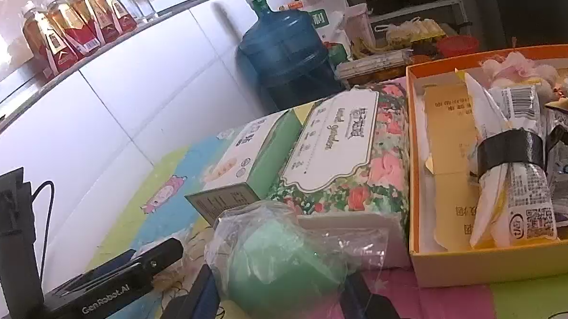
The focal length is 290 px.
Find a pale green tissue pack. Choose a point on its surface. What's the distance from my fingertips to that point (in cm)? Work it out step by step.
Where the fingertips would meet: pixel (282, 275), depth ≈ 12.9 cm
Pale green tissue pack: pixel (245, 174), depth ≈ 18.3 cm
Forward = object depth - fingertip depth = 18.3 - 12.9 = 5.4 cm
Right of the fingertips ≈ -2.3 cm
Down from the fingertips ≈ -4.9 cm
Total distance = √(forward² + right² + down²) = √(5.4² + (-2.3)² + (-4.9)²) = 7.6 cm
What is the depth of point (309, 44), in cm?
86.3
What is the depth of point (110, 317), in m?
0.259
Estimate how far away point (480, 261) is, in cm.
10.8
